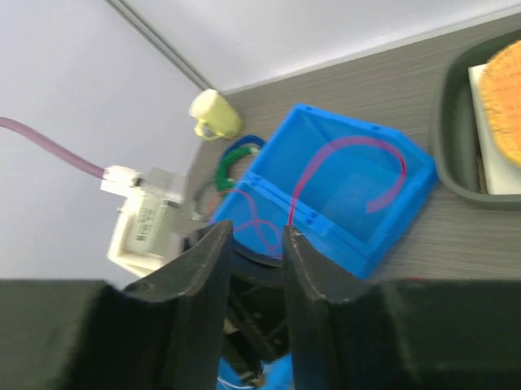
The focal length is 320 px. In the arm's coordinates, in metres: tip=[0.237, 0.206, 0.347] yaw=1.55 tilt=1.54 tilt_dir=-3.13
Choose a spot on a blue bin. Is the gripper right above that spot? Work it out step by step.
Blue bin: pixel (343, 215)
Where the gripper would land: (442, 350)
Offset right in the image ~ -0.081 m
Offset up in the image ~ 0.205 m
Image right, in the arm's axes = (cos(yaw), sin(yaw)) = (cos(1.55), sin(1.55)) = (0.021, 1.000)
Image up, in the arm's axes = (-sin(yaw), cos(yaw)) = (-1.000, 0.021)
Move = offset right * image right + offset up * image up = -0.081 * (0.021, 1.000) + 0.205 * (-1.000, 0.021) = (-0.207, -0.077) m
Goal = tip + move = (0.237, 0.206) + (-0.207, -0.077) = (0.030, 0.129) m
Distance to move = sqrt((-0.207)**2 + (-0.077)**2) = 0.221 m
Lined up (within 0.02 m)? 0.221 >= 0.02, so no
